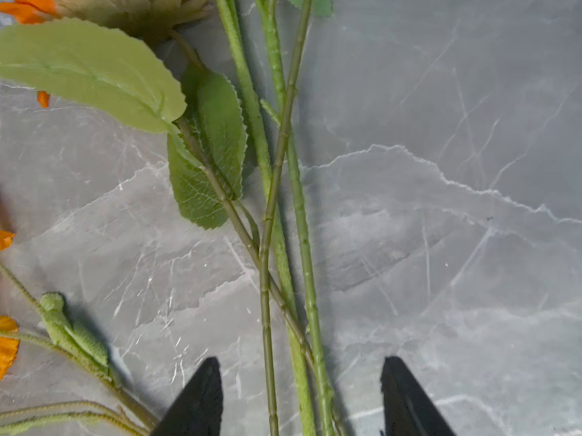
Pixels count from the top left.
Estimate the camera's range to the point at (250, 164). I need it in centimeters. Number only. 18.4
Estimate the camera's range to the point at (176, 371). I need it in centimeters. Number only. 20.4
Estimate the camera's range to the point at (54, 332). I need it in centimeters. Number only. 22.1
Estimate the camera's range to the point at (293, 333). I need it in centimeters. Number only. 17.4
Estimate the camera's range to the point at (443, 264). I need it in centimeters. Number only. 15.4
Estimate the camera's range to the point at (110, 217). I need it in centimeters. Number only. 21.7
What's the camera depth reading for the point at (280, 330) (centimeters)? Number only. 18.2
